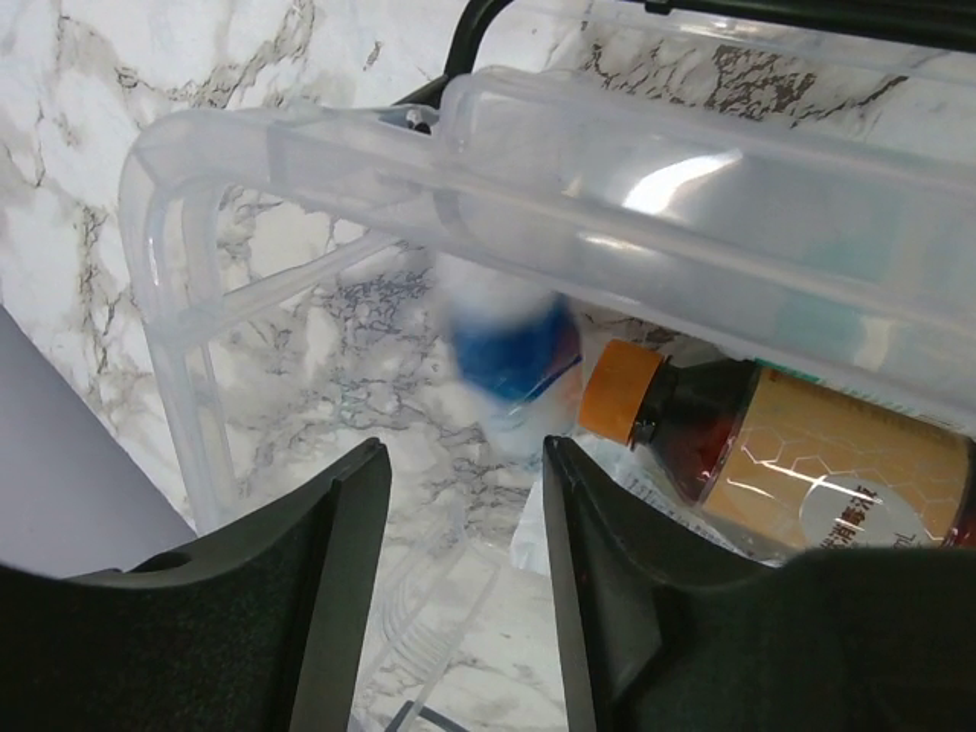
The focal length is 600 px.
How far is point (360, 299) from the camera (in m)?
0.243
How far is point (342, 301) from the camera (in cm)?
24.8
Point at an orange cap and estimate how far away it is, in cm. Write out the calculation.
Pixel: (626, 369)
Edges: (599, 433), (637, 345)
Apparent size = sqrt((637 - 599)**2 + (433 - 345)**2) = 96 px
Physical size ~ 2.7 cm
Distance = focal length * physical size / apparent size = 600 * 2.7 / 96 = 16.9 cm
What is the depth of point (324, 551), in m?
0.091
